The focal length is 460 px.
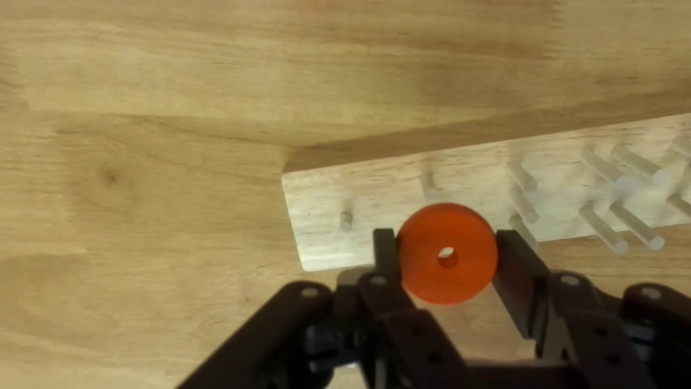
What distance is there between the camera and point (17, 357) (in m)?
0.276

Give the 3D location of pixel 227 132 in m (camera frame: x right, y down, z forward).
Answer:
(-0.056, -0.029, 0.222)

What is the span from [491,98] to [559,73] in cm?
3.1

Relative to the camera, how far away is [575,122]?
8.13 inches

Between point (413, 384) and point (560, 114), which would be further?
point (560, 114)

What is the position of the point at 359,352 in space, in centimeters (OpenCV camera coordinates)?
(0.4, 4.1, 12.0)

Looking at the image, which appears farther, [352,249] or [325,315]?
[352,249]

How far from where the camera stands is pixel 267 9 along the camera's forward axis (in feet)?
0.661

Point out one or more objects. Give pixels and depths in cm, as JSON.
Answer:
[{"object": "taller pegs", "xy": [642, 228], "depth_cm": 20.0}, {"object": "single peg", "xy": [346, 221], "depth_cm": 22.0}, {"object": "orange disk", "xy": [429, 254], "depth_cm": 15.7}]

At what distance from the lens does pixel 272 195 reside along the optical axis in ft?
0.761

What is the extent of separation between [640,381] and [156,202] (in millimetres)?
218

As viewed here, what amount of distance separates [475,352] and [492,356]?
0.010 m

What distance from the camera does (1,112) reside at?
0.735 ft

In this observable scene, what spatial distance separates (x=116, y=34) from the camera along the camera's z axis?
0.209 metres

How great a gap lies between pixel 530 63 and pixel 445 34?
40 millimetres

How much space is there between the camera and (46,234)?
0.246 meters

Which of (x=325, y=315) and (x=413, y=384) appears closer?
(x=413, y=384)

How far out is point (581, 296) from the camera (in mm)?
115
